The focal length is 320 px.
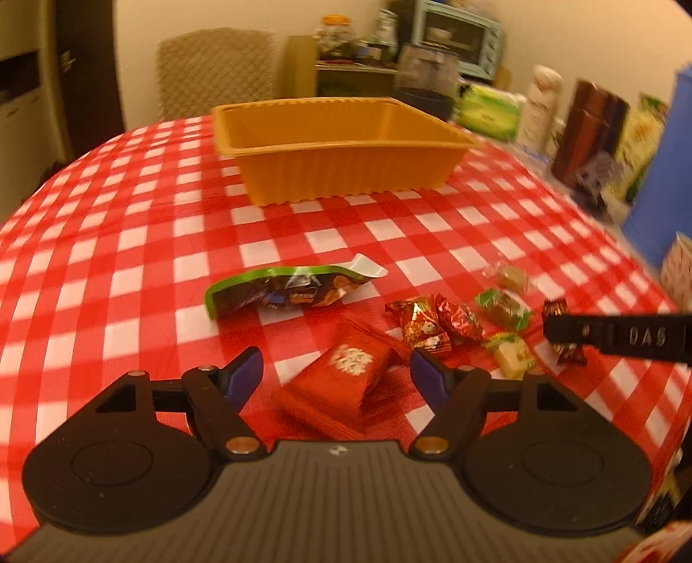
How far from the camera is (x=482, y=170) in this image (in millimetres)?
412

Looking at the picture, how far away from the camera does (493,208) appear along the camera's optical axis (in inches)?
13.29

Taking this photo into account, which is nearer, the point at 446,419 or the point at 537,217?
the point at 446,419

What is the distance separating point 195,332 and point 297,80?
1190 mm

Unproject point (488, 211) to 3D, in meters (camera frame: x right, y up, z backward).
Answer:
(0.171, 0.069, -0.330)

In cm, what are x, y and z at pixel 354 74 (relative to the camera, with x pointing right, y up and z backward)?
(8.2, 91.5, -128.6)

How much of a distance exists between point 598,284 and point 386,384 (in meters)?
0.260

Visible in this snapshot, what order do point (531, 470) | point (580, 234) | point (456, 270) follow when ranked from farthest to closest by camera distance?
point (580, 234) → point (456, 270) → point (531, 470)

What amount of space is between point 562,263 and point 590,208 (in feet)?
0.754

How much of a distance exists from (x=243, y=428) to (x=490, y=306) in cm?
19.2

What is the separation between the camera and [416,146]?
278 mm

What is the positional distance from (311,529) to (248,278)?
0.149 meters

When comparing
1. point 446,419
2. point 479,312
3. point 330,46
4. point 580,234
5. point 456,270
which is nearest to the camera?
point 446,419

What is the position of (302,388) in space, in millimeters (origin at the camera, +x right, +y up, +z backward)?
(-16, -54, -143)

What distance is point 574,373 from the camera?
17.6 centimetres

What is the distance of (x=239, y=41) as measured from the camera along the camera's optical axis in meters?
0.894

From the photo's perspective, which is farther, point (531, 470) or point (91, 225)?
point (91, 225)

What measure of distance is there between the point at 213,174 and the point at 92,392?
274mm

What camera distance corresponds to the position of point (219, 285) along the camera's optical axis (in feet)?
0.548

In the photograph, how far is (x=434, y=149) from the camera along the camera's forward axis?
0.968 feet

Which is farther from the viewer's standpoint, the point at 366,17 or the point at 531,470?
the point at 366,17

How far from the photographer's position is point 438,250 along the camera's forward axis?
0.881 ft

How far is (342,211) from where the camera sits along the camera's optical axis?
11.78 inches
